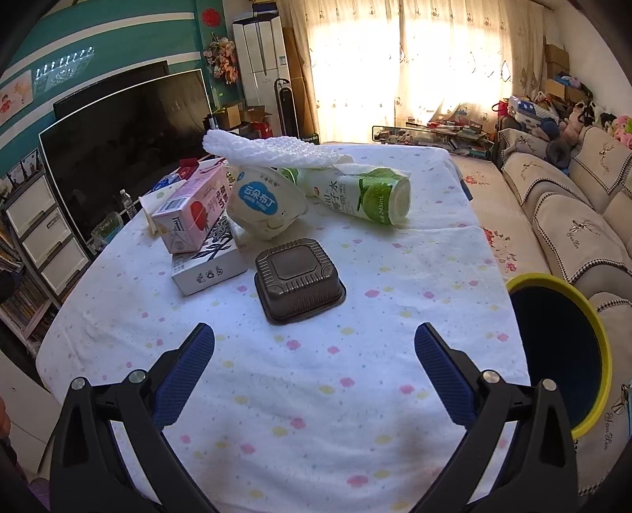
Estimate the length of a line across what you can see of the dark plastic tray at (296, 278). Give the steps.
True size ~ 6.7 cm
Edges: (285, 244), (310, 317)
Apparent size = sqrt((310 - 285)**2 + (317 - 244)**2) = 77 px
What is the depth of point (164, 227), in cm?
20.1
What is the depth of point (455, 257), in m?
0.213
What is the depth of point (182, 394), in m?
0.072
